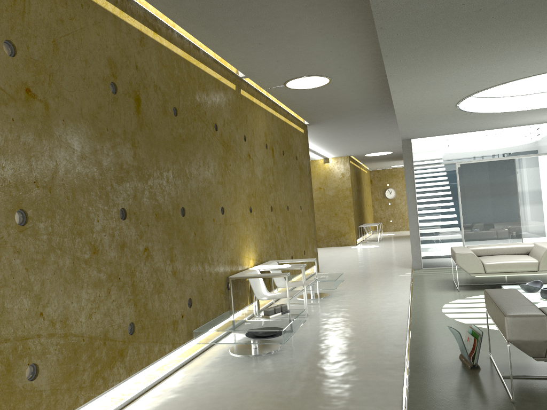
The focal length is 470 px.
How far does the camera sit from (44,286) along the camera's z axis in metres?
2.88

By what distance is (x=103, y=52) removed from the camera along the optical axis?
3656mm

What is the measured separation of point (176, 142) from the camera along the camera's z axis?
4.67 meters

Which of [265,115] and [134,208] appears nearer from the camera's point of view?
[134,208]

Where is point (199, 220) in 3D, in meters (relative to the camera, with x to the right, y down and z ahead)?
(-0.78, 0.17, 5.02)

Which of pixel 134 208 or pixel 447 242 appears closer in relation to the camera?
pixel 134 208

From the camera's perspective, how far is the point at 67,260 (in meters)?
3.10

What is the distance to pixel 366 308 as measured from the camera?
6326 mm

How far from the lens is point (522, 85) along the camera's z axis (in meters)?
7.07

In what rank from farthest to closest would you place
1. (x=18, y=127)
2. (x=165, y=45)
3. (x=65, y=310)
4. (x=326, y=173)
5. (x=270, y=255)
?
(x=326, y=173) → (x=270, y=255) → (x=165, y=45) → (x=65, y=310) → (x=18, y=127)

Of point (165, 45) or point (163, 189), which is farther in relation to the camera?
point (165, 45)

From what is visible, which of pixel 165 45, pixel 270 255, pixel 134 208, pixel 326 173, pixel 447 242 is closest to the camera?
pixel 134 208

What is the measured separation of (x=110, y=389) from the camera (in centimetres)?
344

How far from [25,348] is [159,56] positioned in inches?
114

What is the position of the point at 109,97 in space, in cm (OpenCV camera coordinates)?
(-128, -84, 368)

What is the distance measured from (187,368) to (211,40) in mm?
3398

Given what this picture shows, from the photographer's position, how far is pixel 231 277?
5561 millimetres

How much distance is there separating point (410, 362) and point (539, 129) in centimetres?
706

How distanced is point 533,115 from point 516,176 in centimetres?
151

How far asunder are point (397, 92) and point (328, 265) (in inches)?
261

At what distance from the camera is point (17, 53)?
2.84 meters

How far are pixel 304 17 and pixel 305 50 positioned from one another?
0.96 metres

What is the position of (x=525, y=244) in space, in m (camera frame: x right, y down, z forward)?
(3.95, 0.62, 7.43)
